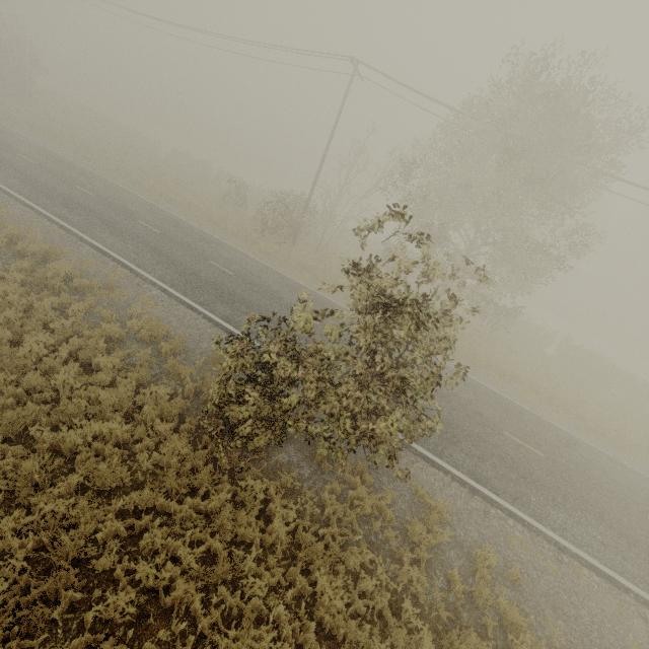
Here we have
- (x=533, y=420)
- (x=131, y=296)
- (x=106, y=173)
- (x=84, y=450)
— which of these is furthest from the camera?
(x=106, y=173)

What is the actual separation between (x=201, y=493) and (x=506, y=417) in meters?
12.2

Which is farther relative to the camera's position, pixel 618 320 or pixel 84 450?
pixel 618 320

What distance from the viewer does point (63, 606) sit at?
4.21 meters

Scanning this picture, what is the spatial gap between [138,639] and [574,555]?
10298 mm

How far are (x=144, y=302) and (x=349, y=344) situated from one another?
8.70 m

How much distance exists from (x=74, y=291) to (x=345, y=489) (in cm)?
1056

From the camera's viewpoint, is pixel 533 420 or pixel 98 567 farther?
pixel 533 420

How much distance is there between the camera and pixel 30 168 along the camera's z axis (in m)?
18.2

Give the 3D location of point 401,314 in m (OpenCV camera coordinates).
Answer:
(1.31, -0.16, 5.53)

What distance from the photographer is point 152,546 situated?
5750 mm

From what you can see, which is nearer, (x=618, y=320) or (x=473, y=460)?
(x=473, y=460)

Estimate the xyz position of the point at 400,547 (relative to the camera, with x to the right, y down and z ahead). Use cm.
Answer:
(168, 495, 721)

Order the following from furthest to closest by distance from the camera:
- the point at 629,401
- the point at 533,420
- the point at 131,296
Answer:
the point at 629,401, the point at 533,420, the point at 131,296

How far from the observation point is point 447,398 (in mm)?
13031

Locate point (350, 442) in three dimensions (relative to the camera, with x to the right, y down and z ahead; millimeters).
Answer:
(530, 2423, 6656)

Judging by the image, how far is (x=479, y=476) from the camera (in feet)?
32.3

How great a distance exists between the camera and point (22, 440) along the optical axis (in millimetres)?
6410

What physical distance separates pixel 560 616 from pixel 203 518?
26.5ft

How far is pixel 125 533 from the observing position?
18.6 ft

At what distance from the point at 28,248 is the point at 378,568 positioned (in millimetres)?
14075

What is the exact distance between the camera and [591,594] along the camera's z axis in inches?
312
